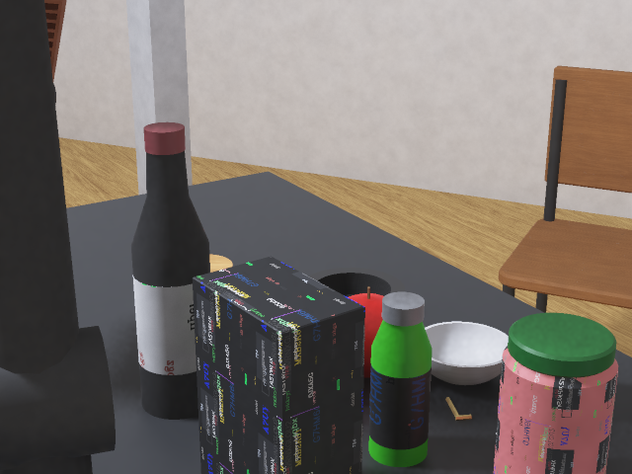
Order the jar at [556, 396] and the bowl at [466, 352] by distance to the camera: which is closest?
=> The jar
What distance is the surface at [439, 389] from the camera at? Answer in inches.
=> 33.6 in
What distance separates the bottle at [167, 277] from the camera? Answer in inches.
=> 30.1 in
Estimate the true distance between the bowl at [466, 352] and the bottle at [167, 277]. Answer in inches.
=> 11.4 in
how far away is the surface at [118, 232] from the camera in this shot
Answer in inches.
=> 47.2 in
